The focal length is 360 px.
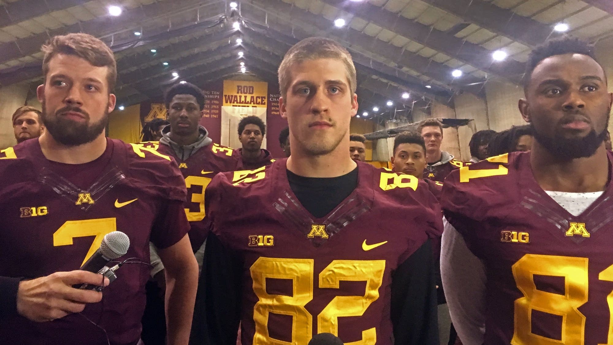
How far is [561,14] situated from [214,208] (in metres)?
8.08

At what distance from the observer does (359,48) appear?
11.2 meters

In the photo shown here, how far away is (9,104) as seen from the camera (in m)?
10.1

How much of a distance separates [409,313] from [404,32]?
851cm

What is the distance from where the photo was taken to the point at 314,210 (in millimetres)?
1479

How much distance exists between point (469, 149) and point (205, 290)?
11536 mm

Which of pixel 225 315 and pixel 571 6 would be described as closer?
pixel 225 315

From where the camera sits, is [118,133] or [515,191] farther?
[118,133]

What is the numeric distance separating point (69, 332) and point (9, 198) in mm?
602

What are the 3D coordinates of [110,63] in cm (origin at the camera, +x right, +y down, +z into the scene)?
(-95, -53, 172)

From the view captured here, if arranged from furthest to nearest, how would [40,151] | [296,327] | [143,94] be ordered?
[143,94], [40,151], [296,327]

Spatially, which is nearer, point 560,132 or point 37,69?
point 560,132

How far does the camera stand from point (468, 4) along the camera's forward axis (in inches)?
276

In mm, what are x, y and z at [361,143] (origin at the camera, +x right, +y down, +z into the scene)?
(604, -320, 3902)

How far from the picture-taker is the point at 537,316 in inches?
56.6

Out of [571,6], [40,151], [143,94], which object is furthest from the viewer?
[143,94]

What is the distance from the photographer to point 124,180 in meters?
1.66

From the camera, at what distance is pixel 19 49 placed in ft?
27.6

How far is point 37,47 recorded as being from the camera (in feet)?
28.0

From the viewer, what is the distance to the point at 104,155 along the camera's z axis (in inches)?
67.1

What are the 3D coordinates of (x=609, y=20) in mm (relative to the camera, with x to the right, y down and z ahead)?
(5437, -2720, 6410)

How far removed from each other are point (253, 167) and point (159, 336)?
1.92 m

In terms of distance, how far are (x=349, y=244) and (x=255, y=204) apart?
0.41 m
